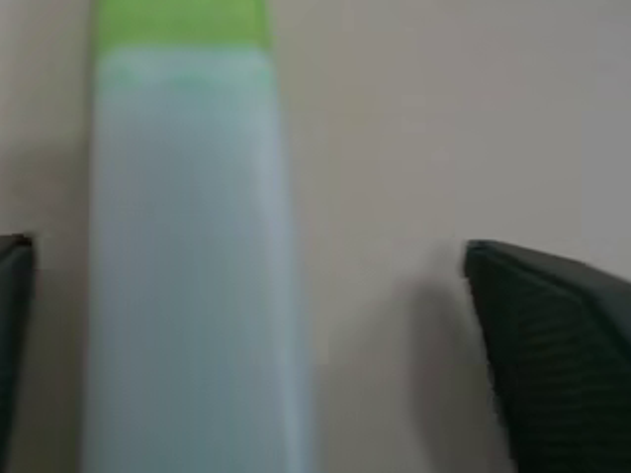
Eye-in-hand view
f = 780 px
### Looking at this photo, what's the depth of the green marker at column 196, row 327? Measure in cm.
8.1 cm

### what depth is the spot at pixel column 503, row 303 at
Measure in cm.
9.5 cm

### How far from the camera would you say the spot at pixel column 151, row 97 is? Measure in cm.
9.2 cm

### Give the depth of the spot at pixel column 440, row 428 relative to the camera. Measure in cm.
9.9 cm

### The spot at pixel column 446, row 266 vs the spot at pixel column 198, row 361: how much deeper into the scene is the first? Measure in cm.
3.1 cm

